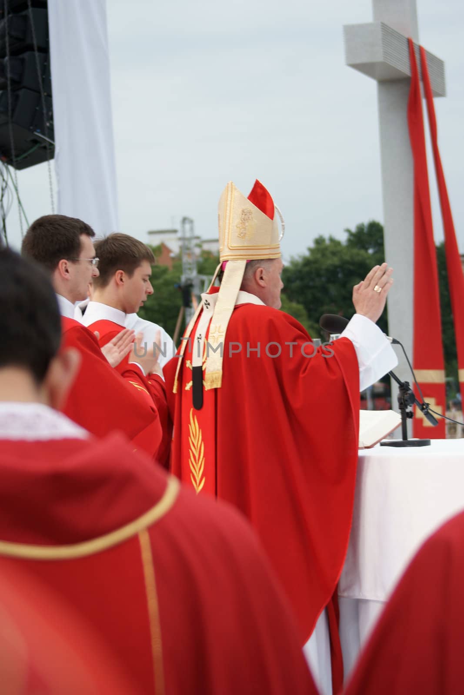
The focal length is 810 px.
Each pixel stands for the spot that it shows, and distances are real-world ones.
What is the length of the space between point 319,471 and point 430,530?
1.63 feet

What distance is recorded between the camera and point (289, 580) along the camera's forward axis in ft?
10.8

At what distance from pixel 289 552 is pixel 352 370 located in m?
0.79

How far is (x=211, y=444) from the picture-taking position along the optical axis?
11.4ft

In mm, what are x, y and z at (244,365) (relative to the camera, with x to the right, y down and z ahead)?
(52, 77, 3367)

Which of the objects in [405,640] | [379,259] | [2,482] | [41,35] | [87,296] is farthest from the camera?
[379,259]

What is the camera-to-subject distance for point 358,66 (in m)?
8.21

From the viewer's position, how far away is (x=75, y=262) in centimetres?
380

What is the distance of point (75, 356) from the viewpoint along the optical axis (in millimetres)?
1156

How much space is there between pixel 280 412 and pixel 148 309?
105 ft

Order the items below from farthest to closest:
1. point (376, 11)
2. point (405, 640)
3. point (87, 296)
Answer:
1. point (376, 11)
2. point (87, 296)
3. point (405, 640)

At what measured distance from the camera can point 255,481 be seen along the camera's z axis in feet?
10.9

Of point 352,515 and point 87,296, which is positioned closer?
point 352,515

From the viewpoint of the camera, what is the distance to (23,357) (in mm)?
1054

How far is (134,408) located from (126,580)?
2610 millimetres

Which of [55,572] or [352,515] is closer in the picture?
[55,572]

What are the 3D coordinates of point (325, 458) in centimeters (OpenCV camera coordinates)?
(38, 45, 332)

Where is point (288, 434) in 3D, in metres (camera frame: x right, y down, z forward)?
(0.23, 0.36, 3.32)

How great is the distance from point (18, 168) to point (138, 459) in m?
5.56

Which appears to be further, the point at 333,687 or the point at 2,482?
the point at 333,687

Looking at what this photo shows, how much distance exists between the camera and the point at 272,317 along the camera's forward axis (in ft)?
11.1

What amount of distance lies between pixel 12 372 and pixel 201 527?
12.4 inches

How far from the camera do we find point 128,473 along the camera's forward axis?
985 mm
